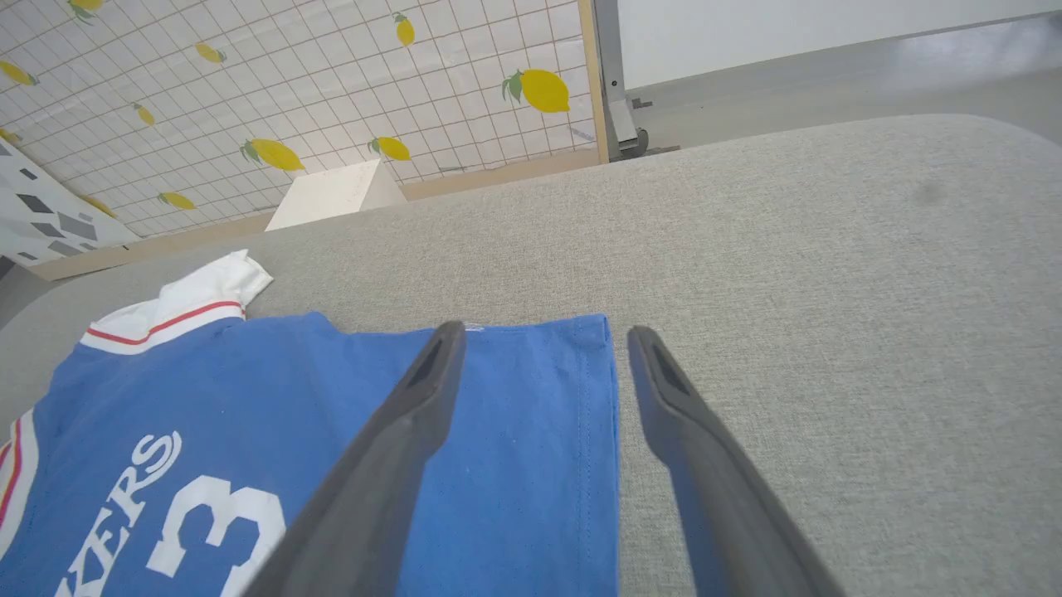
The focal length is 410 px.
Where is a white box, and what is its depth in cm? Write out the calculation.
Pixel: (348, 189)
Edge pixels: (280, 204), (393, 180)
Size in pixels = √((393 - 280)² + (204 - 180)²) = 116 px
Physical size ≈ 25.2 cm
Depth = focal length · physical size / size in pixels = 410 · 25.2 / 116 = 89.1 cm
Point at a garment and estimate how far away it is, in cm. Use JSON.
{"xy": [182, 438], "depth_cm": 25.2}
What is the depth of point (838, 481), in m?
0.166
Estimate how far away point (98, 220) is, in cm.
105.3
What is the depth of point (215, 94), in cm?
77.4
